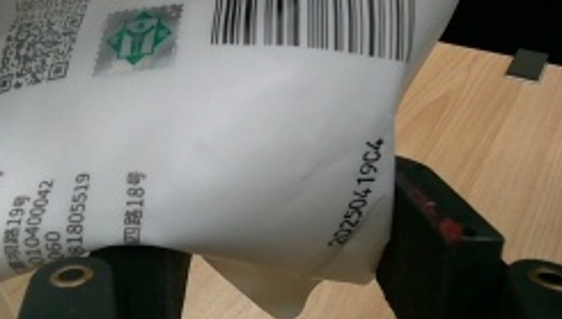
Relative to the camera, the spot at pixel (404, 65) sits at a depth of 7.0 cm.
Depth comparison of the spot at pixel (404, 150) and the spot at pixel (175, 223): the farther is the spot at pixel (404, 150).
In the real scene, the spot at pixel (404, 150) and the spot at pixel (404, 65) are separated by 22.2 cm, point to point.
